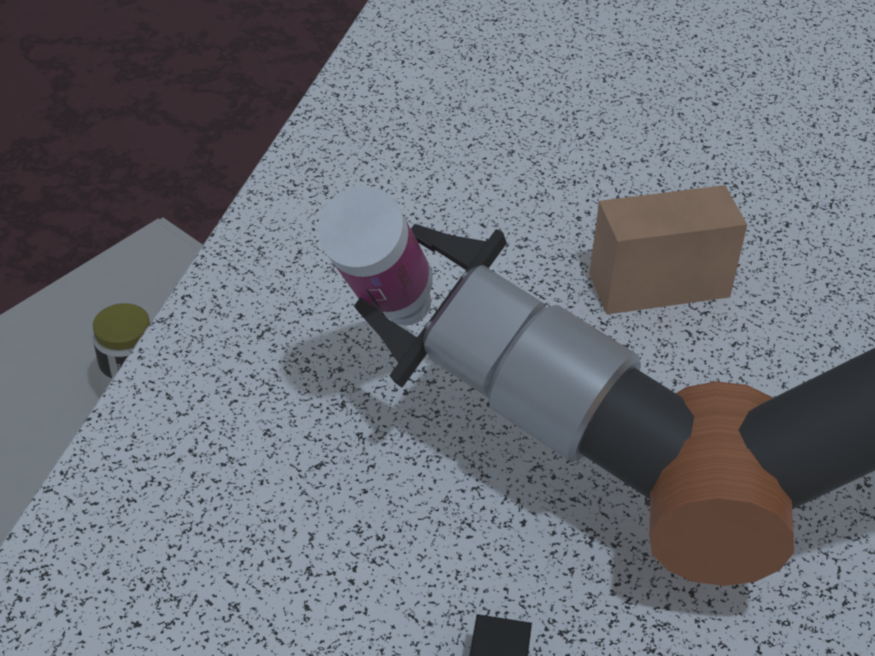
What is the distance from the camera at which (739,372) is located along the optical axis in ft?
2.915

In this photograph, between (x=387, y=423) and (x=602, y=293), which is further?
(x=602, y=293)

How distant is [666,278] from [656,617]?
0.245m

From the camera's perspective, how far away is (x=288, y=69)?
273.4cm

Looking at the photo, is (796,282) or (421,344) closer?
(421,344)

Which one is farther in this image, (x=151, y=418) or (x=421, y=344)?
(x=151, y=418)

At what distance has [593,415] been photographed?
2.372ft

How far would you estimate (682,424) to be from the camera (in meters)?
0.715

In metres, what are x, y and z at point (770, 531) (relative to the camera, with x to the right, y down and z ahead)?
(0.164, 0.100, 0.689)

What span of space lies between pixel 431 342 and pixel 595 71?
440mm

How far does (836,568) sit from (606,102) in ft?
1.462

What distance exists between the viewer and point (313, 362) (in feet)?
2.909

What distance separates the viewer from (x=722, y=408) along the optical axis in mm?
717

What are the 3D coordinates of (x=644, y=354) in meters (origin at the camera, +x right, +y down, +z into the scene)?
(0.133, 0.017, 0.898)

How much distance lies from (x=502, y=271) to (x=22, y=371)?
809mm

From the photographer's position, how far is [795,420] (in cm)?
69.3

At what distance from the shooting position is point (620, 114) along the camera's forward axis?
1080mm
